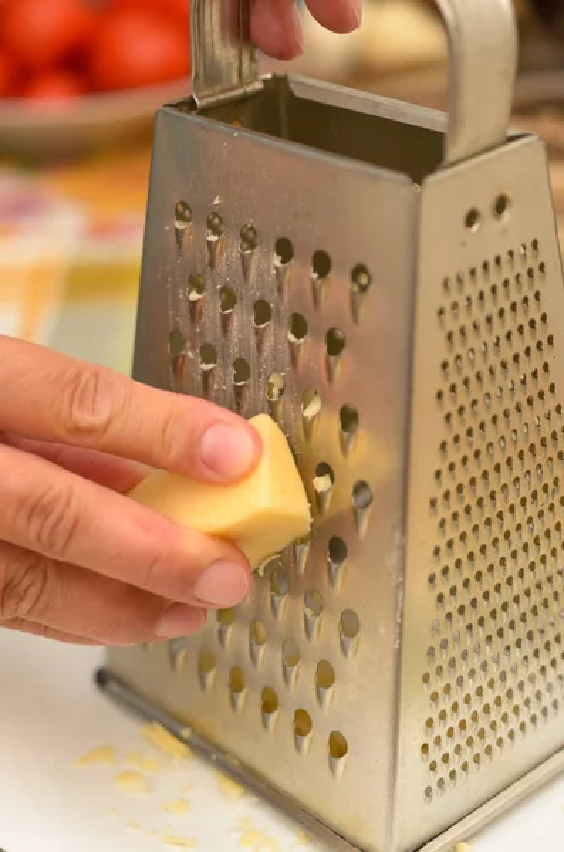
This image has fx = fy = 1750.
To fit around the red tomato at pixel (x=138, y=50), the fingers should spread 2.2 inches.
